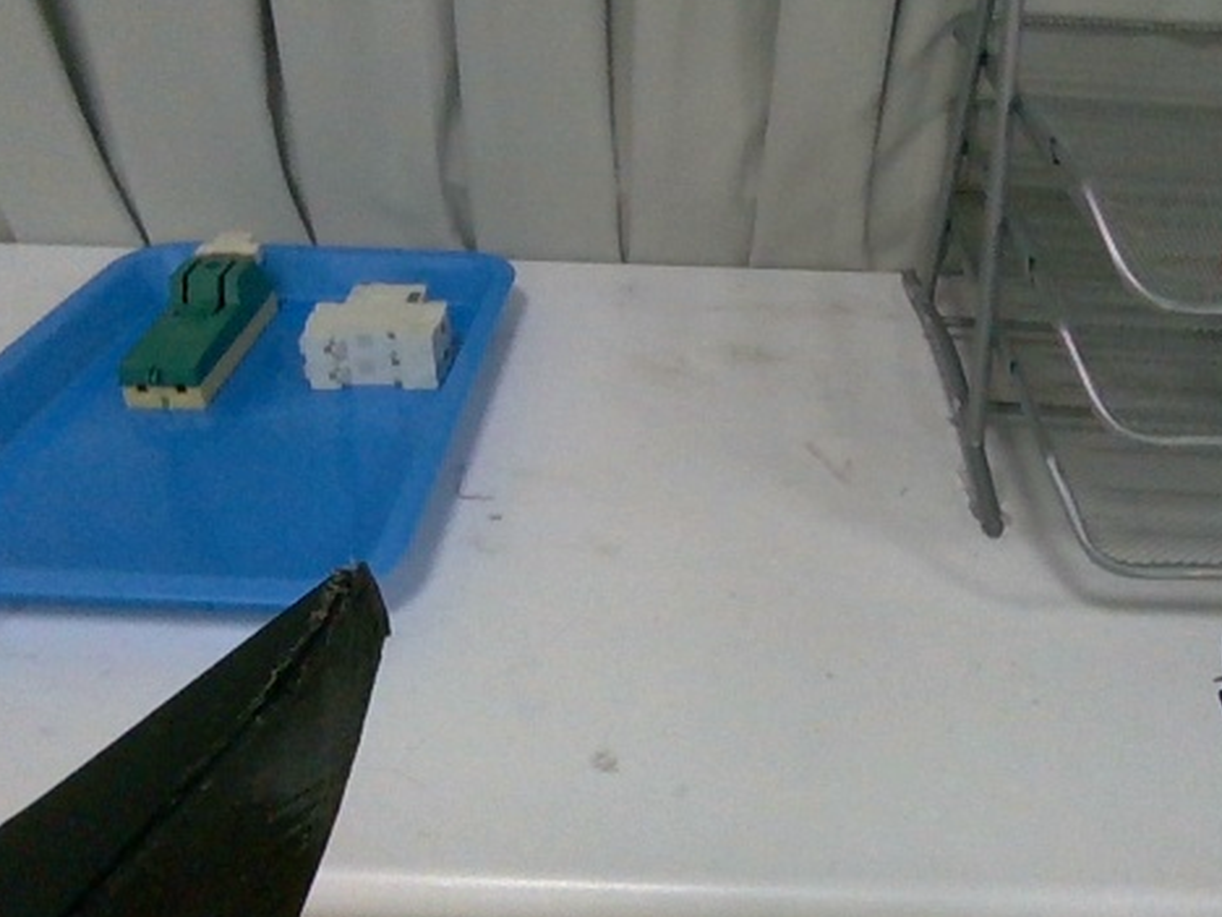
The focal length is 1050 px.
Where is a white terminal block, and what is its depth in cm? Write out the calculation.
Location: (390, 338)
Edges: (301, 337), (453, 337)
Span in the image = 453 - 301 = 152 px
Actual span ≈ 8.5 cm
Depth = focal length × actual span / span in the image = 1050 × 8.5 / 152 = 58.7 cm
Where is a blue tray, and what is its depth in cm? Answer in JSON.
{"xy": [35, 489], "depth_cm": 51.6}
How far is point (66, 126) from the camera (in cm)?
68.8
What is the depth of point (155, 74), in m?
0.662
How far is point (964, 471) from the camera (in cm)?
54.9
